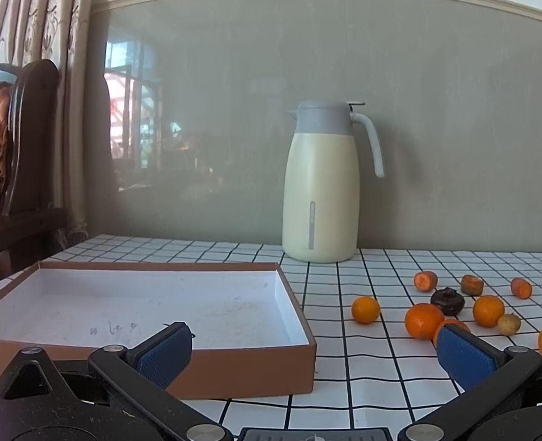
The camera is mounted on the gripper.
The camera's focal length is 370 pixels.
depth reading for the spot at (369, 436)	6 cm
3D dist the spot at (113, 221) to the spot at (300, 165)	48 cm
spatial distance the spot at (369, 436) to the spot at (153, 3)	91 cm
